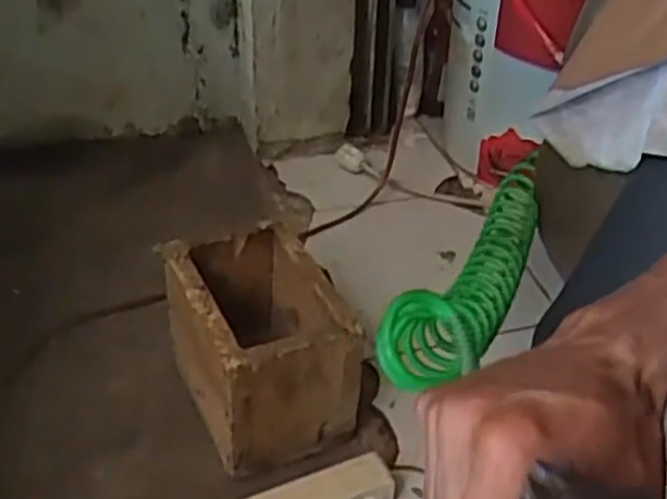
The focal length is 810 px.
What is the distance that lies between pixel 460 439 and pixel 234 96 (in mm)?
1040

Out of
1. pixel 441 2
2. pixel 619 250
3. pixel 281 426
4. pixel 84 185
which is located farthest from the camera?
pixel 441 2

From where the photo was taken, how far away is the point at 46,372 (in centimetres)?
95.2

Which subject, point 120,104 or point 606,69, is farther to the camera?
point 120,104

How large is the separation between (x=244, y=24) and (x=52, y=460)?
2.105ft

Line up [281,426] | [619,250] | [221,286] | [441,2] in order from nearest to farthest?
[619,250], [281,426], [221,286], [441,2]

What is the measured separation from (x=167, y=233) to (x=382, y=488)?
52.7cm

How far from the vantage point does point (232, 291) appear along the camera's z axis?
89.0cm

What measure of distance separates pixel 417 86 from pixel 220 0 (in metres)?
0.367

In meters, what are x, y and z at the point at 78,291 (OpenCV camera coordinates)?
(-0.320, 0.053, 1.026)

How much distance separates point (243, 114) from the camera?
1289 millimetres

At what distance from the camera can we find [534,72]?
110.2cm

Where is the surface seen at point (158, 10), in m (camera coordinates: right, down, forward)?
(-0.249, -0.340, 1.164)

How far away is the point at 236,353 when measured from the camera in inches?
28.40

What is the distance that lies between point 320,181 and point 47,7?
0.442 meters

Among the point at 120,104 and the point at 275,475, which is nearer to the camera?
the point at 275,475

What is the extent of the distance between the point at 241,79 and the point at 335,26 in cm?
16.9

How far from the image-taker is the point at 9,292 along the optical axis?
1015 millimetres

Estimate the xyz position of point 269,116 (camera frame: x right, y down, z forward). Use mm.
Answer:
(-96, -199, 1218)

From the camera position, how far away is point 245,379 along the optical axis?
72.6 cm

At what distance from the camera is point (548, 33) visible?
104.7 cm

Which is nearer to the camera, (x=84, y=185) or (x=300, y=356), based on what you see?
(x=300, y=356)

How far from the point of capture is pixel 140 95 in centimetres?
124.0
